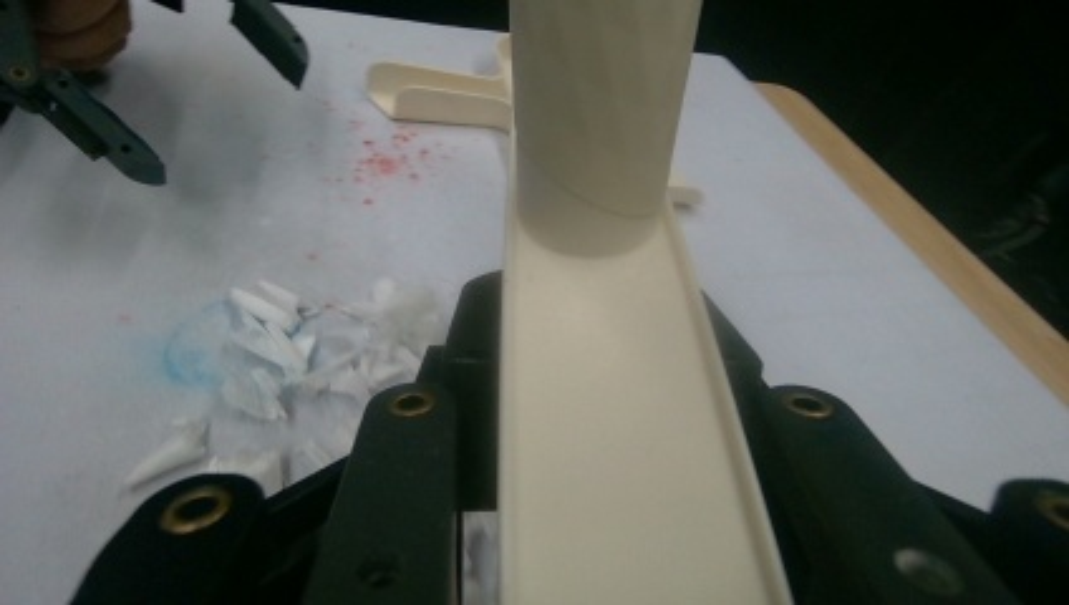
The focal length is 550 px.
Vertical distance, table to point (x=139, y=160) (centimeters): 4.1
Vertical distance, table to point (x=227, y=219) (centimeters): 0.0
